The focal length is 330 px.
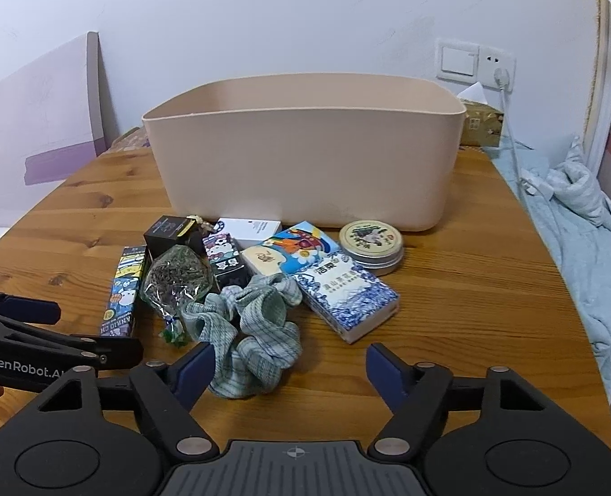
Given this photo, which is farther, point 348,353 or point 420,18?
point 420,18

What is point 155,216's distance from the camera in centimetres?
35.8

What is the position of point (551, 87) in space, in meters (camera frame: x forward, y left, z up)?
(0.527, -0.539, 0.365)

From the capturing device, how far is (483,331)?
0.210 m

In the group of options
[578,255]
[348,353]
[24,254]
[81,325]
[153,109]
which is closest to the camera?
[348,353]

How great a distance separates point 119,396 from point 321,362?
14.2 cm

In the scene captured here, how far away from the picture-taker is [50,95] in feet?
2.112

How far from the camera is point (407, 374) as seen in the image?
3.79 inches

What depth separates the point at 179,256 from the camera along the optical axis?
0.795 ft

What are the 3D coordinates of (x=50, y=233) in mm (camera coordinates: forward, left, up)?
(357, 343, 27)

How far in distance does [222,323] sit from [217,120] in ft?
0.515

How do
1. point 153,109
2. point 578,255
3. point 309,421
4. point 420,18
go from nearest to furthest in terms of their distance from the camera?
1. point 309,421
2. point 153,109
3. point 578,255
4. point 420,18

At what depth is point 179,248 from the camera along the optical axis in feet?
0.809

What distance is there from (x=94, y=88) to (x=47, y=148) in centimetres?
24.0

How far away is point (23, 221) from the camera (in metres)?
0.399

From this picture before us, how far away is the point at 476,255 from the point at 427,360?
0.129 metres

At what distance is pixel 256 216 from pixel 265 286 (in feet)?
0.410

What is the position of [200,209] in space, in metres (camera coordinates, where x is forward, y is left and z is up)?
(0.314, 0.102, 0.038)

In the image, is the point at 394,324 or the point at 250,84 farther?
the point at 250,84

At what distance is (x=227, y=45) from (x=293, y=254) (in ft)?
1.977

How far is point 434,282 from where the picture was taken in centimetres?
25.1

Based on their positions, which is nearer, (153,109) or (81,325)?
(81,325)

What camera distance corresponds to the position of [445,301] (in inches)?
9.25
